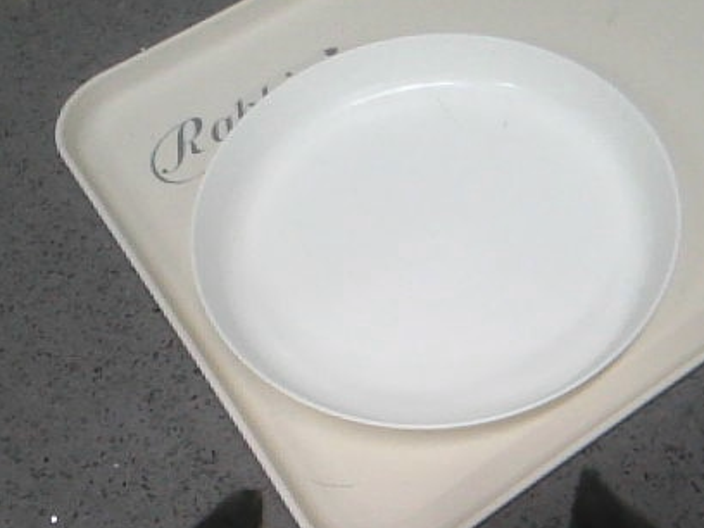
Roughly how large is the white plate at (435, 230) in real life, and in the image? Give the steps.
Actual size ≈ 18.4 cm
Edges: (194, 231), (678, 231)
Size in pixels = 678 − 194 = 484 px
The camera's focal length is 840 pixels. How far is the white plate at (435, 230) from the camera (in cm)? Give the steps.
Distance = focal length × actual size ÷ size in pixels = 840 × 18.4 ÷ 484 = 31.9 cm
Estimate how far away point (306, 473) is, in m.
0.294
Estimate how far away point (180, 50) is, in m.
0.396
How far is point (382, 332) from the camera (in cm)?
31.8
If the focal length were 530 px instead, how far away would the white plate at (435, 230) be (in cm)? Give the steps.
Distance = focal length × actual size ÷ size in pixels = 530 × 18.4 ÷ 484 = 20.1 cm
